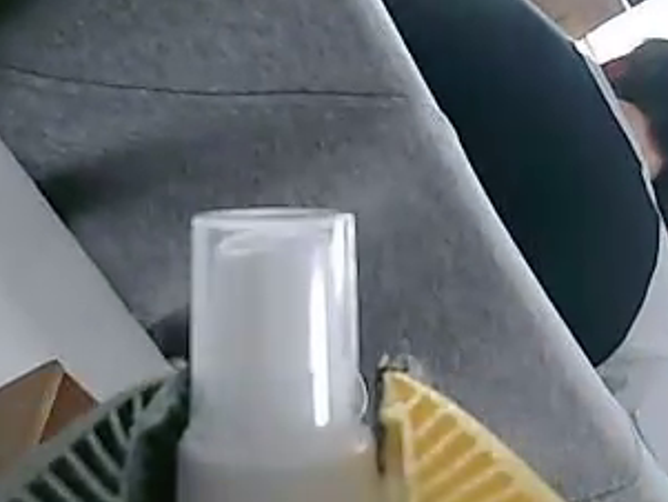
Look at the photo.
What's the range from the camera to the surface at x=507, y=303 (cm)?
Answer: 47.7 centimeters
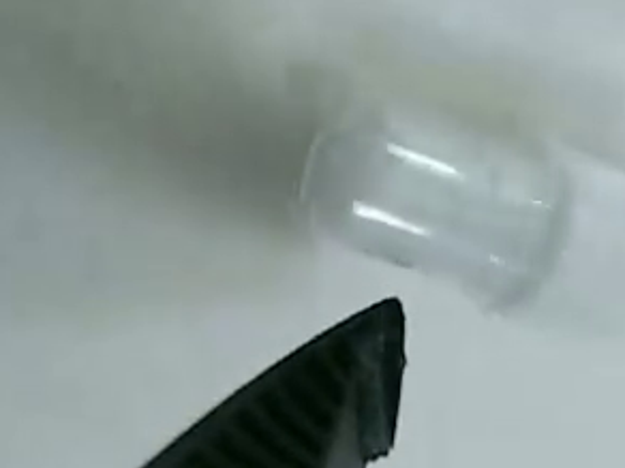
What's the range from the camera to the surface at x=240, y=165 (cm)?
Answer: 13.2 centimeters
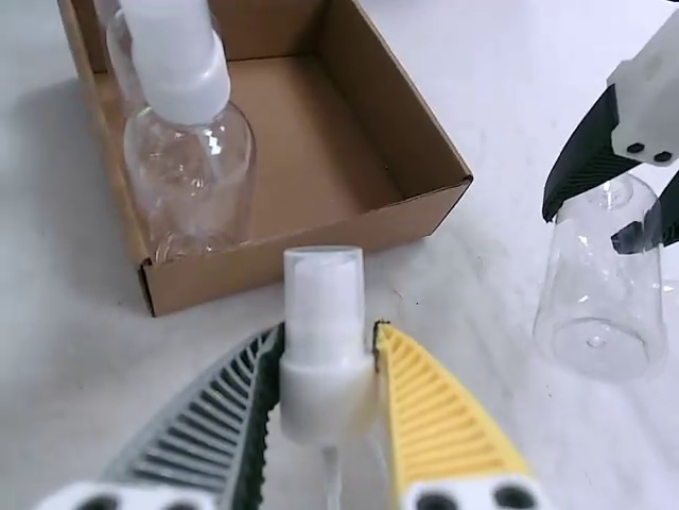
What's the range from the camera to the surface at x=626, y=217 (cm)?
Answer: 19.2 centimeters
